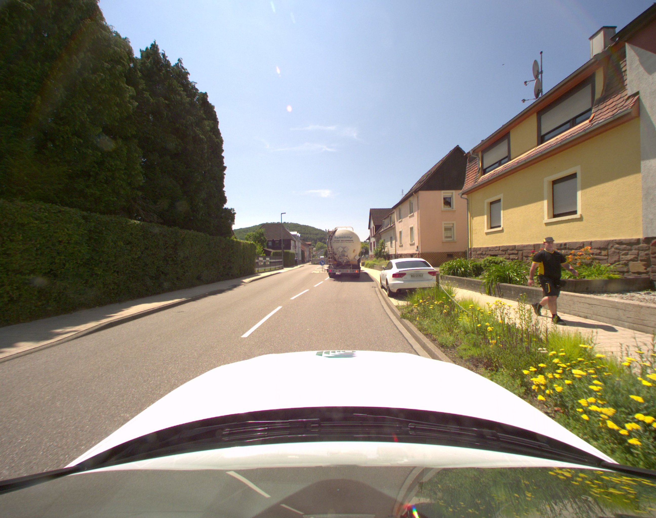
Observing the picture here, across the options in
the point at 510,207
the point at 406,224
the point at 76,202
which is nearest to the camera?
the point at 76,202

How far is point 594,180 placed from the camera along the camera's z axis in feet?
25.0

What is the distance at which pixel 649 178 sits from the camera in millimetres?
6271

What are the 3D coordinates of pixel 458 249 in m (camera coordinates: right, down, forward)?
(11.62, -0.71, 22.60)

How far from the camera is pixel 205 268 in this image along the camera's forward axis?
529 inches

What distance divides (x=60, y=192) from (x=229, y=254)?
31.3 ft

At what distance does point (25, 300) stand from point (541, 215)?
15.9 metres

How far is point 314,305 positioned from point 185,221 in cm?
933

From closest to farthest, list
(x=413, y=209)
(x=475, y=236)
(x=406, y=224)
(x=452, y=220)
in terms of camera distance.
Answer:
1. (x=475, y=236)
2. (x=452, y=220)
3. (x=413, y=209)
4. (x=406, y=224)

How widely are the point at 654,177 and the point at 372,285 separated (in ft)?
34.6

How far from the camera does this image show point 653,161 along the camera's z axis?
244 inches

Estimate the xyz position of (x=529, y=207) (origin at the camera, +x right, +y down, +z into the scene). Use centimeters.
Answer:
(813, -204, 1014)

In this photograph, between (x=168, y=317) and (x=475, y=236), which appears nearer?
(x=168, y=317)

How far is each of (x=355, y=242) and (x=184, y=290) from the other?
10706 millimetres

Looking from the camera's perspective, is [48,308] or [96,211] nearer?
[48,308]

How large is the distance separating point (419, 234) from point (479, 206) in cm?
926

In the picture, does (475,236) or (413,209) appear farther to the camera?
(413,209)

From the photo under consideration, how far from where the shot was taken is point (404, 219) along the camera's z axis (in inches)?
1078

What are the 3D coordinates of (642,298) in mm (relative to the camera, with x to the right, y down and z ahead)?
(6681, 873, 5285)

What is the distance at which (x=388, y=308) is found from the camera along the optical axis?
24.6 ft

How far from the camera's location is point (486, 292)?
8.42 meters

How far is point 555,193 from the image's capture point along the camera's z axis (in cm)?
916

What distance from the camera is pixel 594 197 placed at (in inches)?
300
